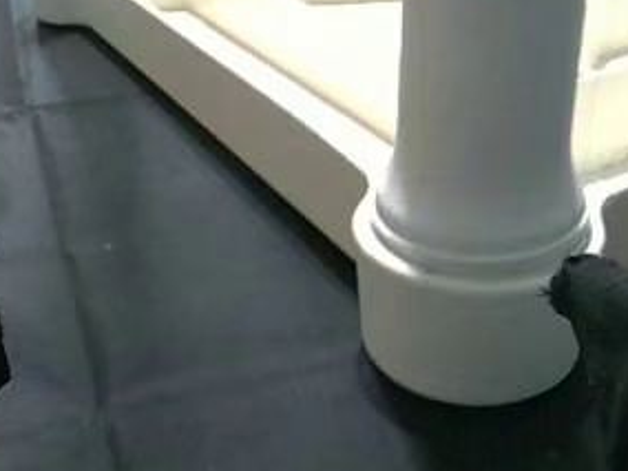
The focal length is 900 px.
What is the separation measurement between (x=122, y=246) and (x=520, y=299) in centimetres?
13.6

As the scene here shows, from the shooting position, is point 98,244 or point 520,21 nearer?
point 520,21

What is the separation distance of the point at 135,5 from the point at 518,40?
24.3 centimetres

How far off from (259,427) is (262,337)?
0.03 metres

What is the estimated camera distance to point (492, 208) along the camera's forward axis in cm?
19.3

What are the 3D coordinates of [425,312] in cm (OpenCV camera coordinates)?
(2.5, 1.8, 20.7)

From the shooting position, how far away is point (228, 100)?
1.040 ft

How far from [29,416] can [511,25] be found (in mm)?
144

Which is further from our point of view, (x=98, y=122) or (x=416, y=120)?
(x=98, y=122)

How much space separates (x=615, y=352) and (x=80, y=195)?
0.25m

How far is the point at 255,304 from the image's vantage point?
10.06 inches

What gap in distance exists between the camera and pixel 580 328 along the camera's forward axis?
10.5cm

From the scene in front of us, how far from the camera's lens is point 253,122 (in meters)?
0.30

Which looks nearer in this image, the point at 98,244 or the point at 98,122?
the point at 98,244

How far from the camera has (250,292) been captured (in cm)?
26.1

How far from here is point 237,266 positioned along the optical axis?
0.893 ft

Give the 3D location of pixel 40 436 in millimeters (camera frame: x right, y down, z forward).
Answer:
(-66, 49, 213)

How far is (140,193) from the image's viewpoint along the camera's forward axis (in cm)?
31.1

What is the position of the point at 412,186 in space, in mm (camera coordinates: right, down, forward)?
(21, -11, 203)

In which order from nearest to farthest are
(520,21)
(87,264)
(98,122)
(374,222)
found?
(520,21), (374,222), (87,264), (98,122)

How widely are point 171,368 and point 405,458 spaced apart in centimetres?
6.6

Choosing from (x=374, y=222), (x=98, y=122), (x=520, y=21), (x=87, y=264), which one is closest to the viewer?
(x=520, y=21)

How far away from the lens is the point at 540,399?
21.9 centimetres
